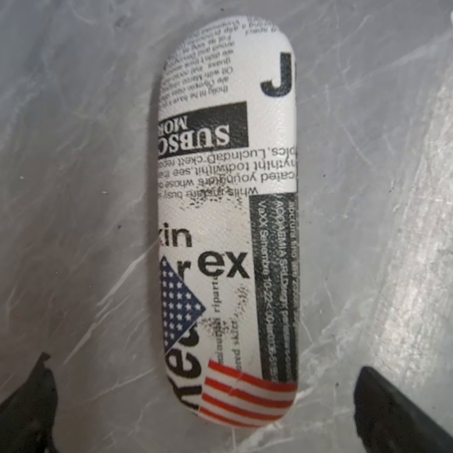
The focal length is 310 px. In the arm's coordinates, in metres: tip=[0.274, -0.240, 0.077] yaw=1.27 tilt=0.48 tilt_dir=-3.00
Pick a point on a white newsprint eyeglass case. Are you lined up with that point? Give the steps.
White newsprint eyeglass case: pixel (228, 208)
Going straight down, the gripper lands at: (223, 344)
Error right in the picture ≈ 0.002 m
Error up in the picture ≈ 0.051 m
Picture right, in the arm's axes = (cos(yaw), sin(yaw)) = (cos(1.27), sin(1.27)) = (0.296, 0.955)
Picture up, in the arm's axes = (-sin(yaw), cos(yaw)) = (-0.955, 0.296)
Move = error right * picture right + error up * picture up = 0.002 * (0.296, 0.955) + 0.051 * (-0.955, 0.296) = (-0.048, 0.017) m
Target = tip + move = (0.274, -0.240) + (-0.048, 0.017) = (0.226, -0.223) m
Length of the move = sqrt((-0.048)^2 + 0.017^2) = 0.051 m
Lined up (within 0.02 m)? 0.051 >= 0.02, so no
